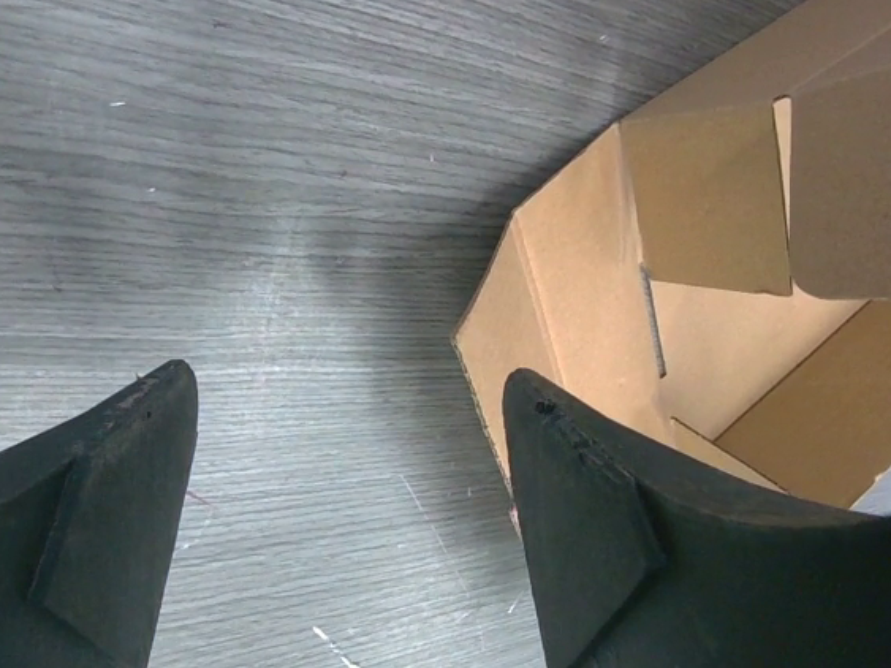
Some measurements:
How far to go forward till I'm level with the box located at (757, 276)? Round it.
Approx. 6 cm.
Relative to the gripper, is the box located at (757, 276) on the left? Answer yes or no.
No.
